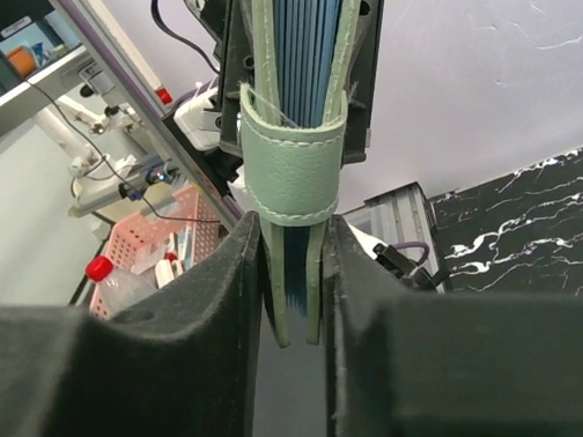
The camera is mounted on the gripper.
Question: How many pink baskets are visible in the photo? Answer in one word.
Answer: One

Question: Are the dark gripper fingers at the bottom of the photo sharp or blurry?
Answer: They are blurry and out of focus.

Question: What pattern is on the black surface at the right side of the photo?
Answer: It has white, marble-like veins running across it.

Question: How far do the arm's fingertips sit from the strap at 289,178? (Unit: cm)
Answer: 3.8 cm

